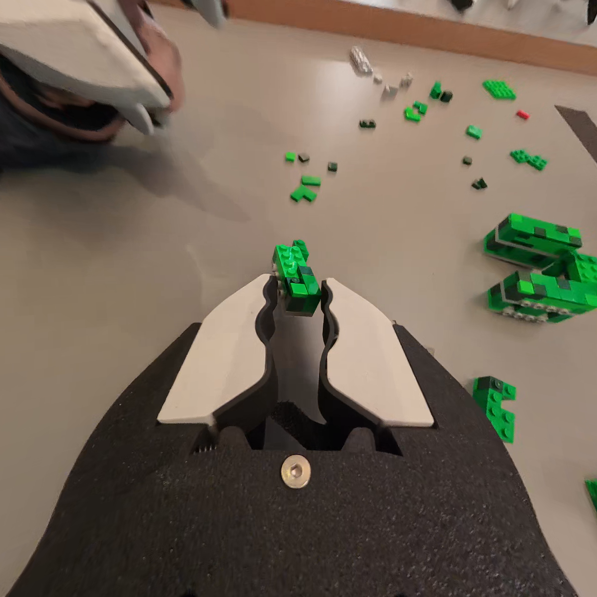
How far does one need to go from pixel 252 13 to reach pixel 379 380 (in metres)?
0.441

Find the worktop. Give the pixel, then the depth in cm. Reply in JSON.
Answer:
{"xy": [129, 258], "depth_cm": 16.5}

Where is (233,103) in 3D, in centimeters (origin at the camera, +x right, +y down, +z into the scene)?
(-6.3, -18.9, 24.2)

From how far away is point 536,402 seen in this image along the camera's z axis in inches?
6.52

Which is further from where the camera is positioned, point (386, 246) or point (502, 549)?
point (386, 246)

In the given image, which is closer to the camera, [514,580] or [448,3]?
[514,580]

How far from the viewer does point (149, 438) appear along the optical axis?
5.8 centimetres

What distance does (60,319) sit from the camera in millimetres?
144

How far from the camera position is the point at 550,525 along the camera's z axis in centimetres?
13.8

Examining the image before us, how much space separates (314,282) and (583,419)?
204 mm

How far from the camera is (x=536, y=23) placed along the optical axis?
361mm

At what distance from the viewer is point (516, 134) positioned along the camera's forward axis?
0.293 meters

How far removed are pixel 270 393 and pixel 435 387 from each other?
47mm

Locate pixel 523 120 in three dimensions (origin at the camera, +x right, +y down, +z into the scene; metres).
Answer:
(0.277, -0.219, 0.308)

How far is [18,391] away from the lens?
0.128m

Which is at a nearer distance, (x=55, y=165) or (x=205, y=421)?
(x=205, y=421)

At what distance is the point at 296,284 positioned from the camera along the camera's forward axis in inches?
4.99

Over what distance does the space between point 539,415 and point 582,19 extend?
0.643 meters
